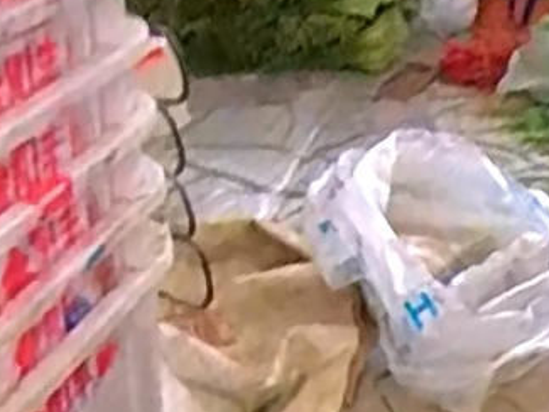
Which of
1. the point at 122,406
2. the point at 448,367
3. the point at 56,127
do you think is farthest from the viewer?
the point at 448,367

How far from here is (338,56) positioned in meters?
2.85

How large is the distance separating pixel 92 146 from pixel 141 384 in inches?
12.67

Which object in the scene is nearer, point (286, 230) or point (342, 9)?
point (286, 230)

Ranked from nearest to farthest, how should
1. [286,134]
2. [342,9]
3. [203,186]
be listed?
[203,186] < [286,134] < [342,9]

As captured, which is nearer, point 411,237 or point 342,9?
point 411,237

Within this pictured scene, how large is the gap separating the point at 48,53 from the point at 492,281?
2.866 feet

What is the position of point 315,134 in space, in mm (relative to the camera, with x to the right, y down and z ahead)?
(89, -157, 2334)

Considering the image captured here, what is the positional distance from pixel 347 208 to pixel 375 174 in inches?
8.99

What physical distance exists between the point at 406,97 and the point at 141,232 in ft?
5.15

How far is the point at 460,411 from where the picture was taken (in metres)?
1.43

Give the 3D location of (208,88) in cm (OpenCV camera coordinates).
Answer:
(-15.4, -27.5, 251.1)

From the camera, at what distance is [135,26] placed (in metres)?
1.06

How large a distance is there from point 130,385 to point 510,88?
1.53 metres

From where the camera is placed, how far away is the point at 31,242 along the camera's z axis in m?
0.94

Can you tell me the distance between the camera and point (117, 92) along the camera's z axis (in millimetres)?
1051

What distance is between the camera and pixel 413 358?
4.769 ft

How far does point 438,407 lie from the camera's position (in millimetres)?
1419

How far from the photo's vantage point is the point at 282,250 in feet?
5.79

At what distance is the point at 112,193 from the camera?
3.459 ft

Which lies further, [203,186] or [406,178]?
[203,186]

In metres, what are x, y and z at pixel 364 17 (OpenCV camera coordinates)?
(0.233, -0.489, 2.770)
